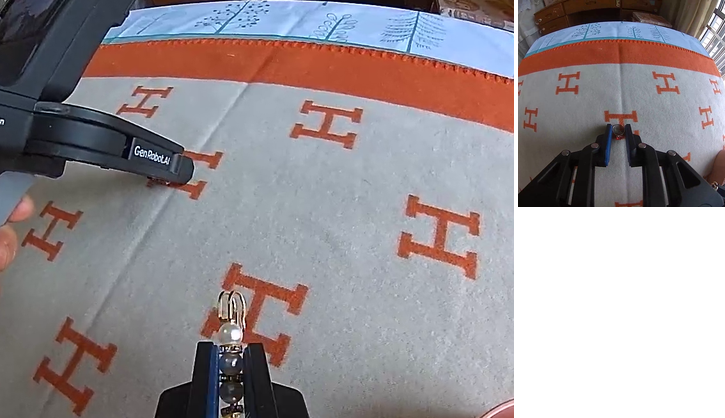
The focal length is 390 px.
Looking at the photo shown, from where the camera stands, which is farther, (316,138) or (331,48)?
(331,48)

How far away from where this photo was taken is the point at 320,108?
11.81 inches

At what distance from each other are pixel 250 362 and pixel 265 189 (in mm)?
161

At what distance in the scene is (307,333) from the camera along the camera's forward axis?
7.55 inches

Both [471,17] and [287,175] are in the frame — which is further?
[471,17]

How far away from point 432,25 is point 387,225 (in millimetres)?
287

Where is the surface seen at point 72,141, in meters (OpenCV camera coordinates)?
(-0.072, -0.029, 0.142)

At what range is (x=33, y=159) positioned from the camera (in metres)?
0.142

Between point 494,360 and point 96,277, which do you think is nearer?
point 494,360

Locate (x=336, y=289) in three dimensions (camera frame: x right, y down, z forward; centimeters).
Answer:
(4.3, 4.2, 20.4)

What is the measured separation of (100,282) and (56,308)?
0.121ft

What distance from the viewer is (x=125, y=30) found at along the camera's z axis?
0.503m

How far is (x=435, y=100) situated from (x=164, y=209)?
0.748ft

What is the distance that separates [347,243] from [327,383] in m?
0.081

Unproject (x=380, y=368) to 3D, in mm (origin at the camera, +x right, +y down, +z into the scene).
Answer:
(62, 75, 173)

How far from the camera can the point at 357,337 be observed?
0.185 metres

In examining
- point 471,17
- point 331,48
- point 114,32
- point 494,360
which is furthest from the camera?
point 471,17

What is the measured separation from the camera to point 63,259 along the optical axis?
0.254 m

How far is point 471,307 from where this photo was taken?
0.596ft

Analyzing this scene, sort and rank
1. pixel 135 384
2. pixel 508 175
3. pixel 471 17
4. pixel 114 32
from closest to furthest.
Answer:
pixel 135 384 < pixel 508 175 < pixel 114 32 < pixel 471 17

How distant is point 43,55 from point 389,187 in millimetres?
205

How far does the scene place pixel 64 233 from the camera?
0.271 meters

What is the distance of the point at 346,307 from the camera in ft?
0.646
